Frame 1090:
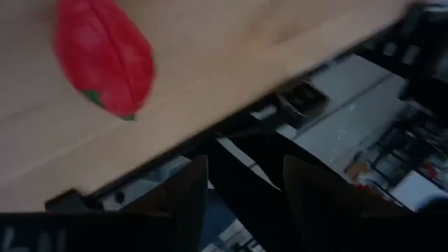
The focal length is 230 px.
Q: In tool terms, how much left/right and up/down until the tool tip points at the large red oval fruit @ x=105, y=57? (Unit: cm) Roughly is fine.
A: left 7 centimeters, up 5 centimeters
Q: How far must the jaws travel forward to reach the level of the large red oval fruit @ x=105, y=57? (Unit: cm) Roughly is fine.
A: 2 centimeters
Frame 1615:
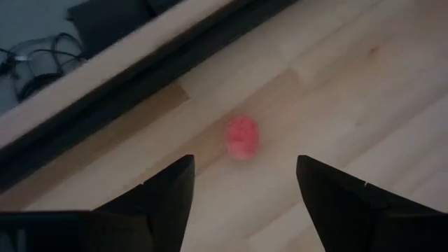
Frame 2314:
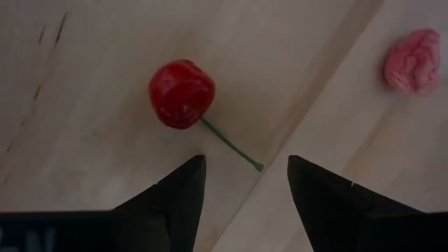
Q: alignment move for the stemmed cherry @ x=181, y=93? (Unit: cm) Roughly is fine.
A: left 2 centimeters, up 4 centimeters
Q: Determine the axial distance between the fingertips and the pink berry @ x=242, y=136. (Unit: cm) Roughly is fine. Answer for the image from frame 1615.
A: 4 centimeters
